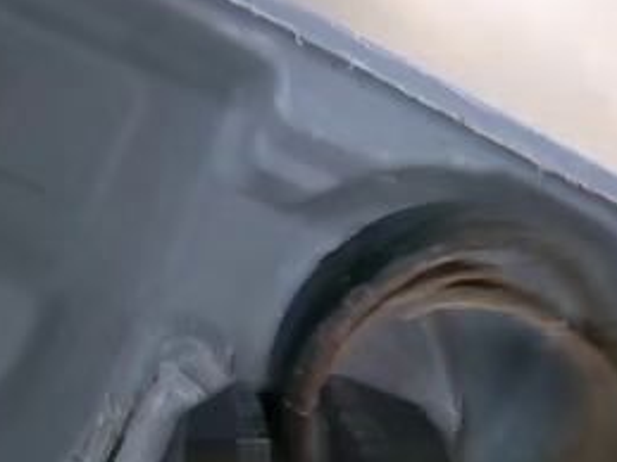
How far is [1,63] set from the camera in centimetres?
11.1

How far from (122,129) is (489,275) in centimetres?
4.6

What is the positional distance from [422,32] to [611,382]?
0.165ft

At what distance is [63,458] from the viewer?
0.11 metres

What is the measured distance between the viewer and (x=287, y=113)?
10.8 cm

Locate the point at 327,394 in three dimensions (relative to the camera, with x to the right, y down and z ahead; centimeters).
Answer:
(0.2, 1.7, 9.5)

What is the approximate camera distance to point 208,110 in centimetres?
11.2

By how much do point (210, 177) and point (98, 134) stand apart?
0.048ft

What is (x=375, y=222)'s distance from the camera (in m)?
0.11

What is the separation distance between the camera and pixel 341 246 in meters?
0.11

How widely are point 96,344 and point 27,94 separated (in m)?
0.03

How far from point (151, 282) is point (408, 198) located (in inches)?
1.28

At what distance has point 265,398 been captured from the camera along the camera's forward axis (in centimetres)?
10.3

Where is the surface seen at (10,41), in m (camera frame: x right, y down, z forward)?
(-0.035, -0.022, 0.111)

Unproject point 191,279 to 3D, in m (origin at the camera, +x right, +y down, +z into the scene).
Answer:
(-0.014, 0.006, 0.113)

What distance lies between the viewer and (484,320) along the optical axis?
110 mm

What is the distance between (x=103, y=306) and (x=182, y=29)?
34 mm

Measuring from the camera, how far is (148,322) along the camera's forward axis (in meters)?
0.11
